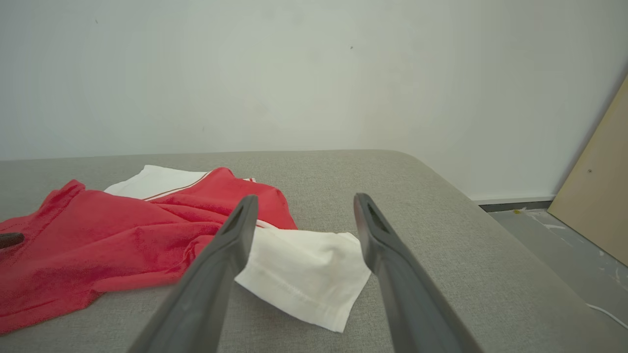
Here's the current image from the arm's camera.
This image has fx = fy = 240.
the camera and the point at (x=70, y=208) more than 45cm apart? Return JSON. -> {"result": false}
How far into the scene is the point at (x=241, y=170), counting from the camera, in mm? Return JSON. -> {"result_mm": 409}
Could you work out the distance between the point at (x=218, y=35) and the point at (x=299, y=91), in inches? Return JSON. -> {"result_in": 8.8}
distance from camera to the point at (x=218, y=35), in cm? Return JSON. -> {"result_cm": 54.5}
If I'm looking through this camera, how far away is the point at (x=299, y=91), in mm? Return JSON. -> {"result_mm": 630}
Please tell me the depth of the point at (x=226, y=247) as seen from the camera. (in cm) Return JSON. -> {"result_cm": 8.2}
